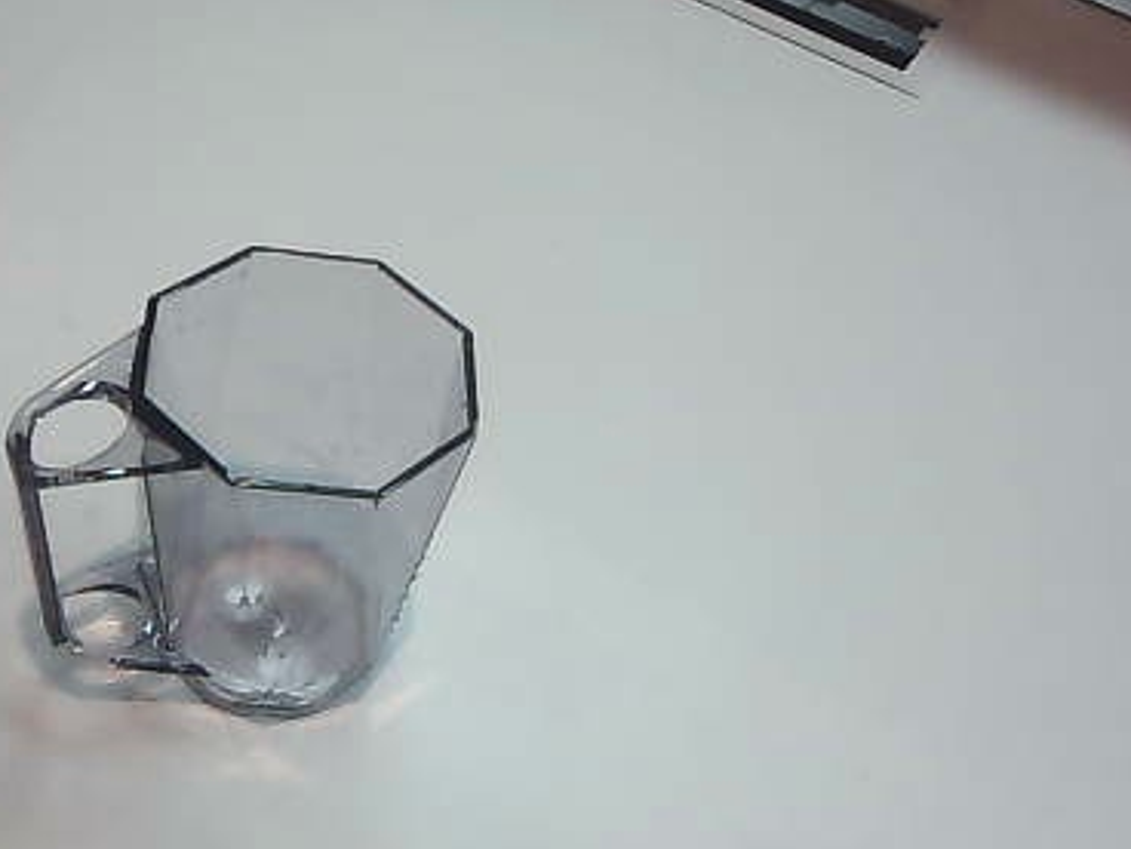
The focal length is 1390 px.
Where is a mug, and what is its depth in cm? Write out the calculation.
Location: (287, 389)
Edge pixels: (137, 670), (321, 253)
Size in pixels = sqrt((321 - 137)^2 + (670 - 253)^2) = 456 px
Physical size ≈ 12.0 cm
Depth = focal length * physical size / size in pixels = 1390 * 12.0 / 456 = 36.6 cm
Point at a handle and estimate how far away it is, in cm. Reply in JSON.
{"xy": [139, 453], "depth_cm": 29.8}
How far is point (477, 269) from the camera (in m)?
0.511
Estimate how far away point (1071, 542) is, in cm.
46.0
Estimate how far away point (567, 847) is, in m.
0.358
